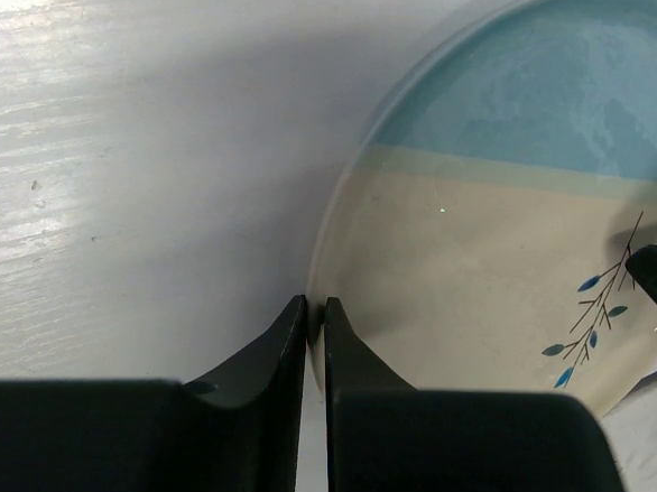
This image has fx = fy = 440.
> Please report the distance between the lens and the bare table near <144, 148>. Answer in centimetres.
about 12.1cm
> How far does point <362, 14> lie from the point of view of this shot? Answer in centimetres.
about 12.7cm
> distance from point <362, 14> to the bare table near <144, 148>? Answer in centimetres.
about 7.3cm
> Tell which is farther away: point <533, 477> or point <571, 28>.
point <571, 28>
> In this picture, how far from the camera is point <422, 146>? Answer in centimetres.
about 14.2cm
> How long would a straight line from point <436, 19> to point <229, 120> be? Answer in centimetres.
about 7.1cm
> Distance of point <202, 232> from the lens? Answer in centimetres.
about 13.4cm
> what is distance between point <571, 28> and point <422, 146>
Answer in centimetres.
about 6.4cm
